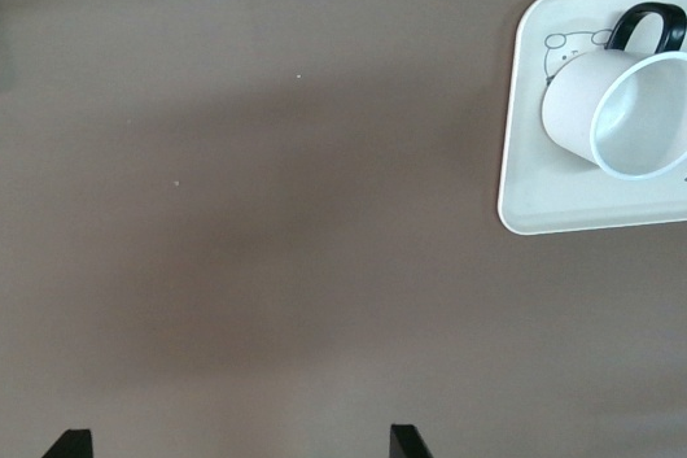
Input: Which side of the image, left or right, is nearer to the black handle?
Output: Right.
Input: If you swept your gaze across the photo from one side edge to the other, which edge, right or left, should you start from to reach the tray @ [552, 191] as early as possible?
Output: Right.
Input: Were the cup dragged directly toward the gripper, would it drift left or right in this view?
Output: Left.
